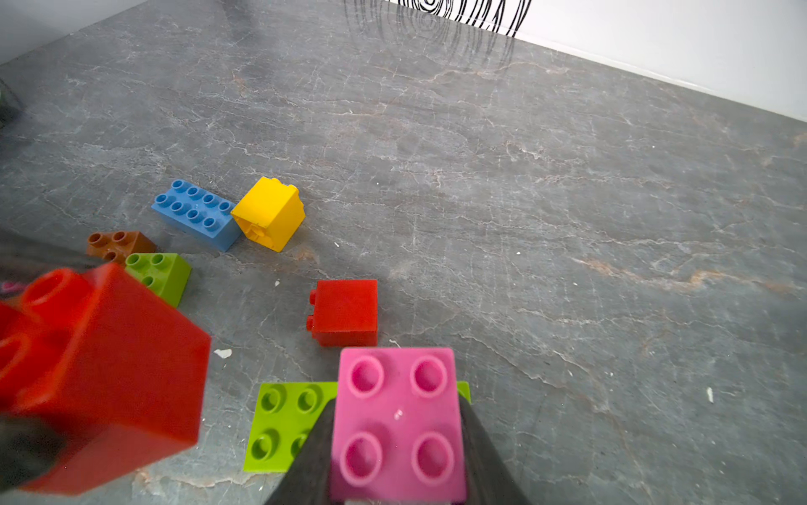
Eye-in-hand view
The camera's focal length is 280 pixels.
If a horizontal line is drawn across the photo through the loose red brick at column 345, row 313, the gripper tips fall below it.
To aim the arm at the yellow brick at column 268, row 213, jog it 95 millimeters left and 19 millimeters up.
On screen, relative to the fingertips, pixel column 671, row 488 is lower.
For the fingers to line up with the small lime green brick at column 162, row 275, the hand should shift 161 millimeters left.
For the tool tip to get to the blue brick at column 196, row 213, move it 155 millimeters left, 15 millimeters up and 142 millimeters forward.
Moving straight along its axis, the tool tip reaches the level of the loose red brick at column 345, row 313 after 75 millimeters.
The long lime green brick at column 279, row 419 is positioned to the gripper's left.
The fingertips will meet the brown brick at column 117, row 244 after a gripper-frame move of 199 millimeters left, 3 millimeters up and 117 millimeters forward.
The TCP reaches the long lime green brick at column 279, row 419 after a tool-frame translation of 53 millimeters left, 33 millimeters down and 20 millimeters forward.
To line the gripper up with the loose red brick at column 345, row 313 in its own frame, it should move 32 millimeters left and 20 millimeters down.
